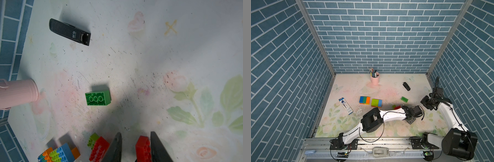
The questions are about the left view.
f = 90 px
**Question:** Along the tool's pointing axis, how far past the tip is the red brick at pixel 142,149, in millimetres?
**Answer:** Around 53 mm.

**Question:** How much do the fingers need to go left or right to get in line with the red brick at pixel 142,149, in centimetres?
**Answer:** Right 1.7 cm.

